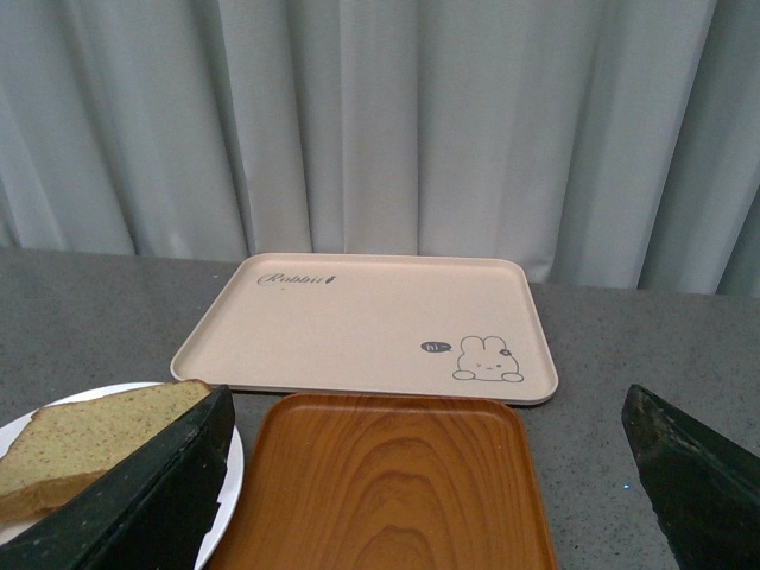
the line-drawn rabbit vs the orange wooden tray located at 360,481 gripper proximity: orange wooden tray
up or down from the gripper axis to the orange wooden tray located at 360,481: down
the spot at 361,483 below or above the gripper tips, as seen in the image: below
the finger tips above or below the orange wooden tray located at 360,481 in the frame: above
